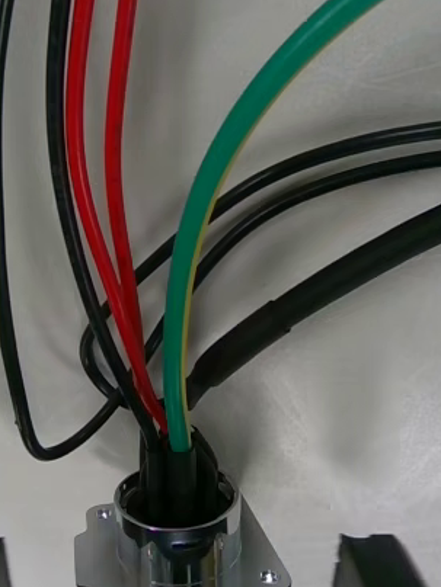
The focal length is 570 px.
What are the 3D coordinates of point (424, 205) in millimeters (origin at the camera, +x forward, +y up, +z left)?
(82, 12, -28)

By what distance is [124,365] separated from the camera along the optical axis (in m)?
0.089

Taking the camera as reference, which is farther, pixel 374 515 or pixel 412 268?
pixel 374 515

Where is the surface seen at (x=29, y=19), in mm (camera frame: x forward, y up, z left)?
(73, 36, 25)

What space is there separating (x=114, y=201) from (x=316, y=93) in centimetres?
3.0

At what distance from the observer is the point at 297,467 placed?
0.108 m

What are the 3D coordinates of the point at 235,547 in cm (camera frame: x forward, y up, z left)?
(10.5, -4.7, -0.3)

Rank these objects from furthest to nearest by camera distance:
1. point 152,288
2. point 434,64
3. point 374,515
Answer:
point 374,515 > point 152,288 > point 434,64

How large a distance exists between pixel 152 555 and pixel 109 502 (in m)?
0.028

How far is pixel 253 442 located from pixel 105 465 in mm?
31

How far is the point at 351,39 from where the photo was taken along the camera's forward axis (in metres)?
0.071

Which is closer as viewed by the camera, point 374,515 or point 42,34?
point 42,34

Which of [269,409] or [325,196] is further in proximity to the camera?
[269,409]

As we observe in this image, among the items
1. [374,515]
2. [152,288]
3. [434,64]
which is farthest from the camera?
[374,515]

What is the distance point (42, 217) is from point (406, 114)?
0.054 metres

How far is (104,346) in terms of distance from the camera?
0.087 m

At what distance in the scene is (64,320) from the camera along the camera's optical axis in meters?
0.097

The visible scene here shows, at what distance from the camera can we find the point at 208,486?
10.5 centimetres

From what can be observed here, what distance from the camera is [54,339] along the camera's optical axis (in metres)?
0.099

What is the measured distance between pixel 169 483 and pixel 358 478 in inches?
1.45

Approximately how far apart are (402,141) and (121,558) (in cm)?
8.7

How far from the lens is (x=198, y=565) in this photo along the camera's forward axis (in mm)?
92

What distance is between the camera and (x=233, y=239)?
0.278 ft
